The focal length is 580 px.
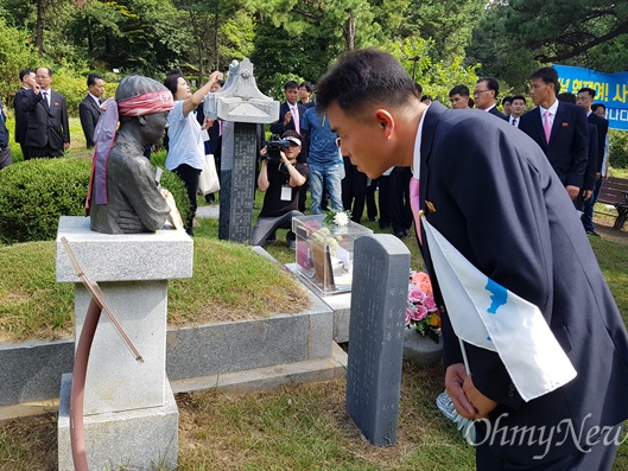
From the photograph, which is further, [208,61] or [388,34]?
[208,61]

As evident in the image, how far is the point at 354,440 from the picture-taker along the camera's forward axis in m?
3.34

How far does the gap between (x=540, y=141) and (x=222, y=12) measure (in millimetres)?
19501

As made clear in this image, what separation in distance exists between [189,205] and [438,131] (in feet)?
17.1

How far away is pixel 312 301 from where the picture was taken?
13.6 ft

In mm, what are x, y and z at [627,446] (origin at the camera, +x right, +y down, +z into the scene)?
(1809, 1219, 3359)

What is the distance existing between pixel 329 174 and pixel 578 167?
3.00 m

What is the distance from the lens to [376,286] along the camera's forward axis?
327 cm

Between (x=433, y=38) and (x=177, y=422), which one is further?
(x=433, y=38)

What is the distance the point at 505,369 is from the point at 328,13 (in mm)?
18531

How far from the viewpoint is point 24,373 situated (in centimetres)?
321

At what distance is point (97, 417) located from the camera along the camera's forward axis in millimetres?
2792

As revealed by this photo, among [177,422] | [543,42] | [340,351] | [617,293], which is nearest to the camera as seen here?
[177,422]

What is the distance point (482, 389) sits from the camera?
1.36 meters

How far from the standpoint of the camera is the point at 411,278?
4547mm

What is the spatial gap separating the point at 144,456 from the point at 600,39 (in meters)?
14.0

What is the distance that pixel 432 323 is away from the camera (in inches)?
165

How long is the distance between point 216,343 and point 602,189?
9530 mm

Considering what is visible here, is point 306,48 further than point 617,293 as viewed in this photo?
Yes

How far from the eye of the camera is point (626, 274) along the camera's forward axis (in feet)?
22.9

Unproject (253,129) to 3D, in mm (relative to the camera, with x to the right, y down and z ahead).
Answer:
(-688, -1201, 6594)

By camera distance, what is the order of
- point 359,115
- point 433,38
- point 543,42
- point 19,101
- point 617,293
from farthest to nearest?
point 433,38 → point 543,42 → point 19,101 → point 617,293 → point 359,115

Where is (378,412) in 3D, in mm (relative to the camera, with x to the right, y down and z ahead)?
(359, 992, 3256)
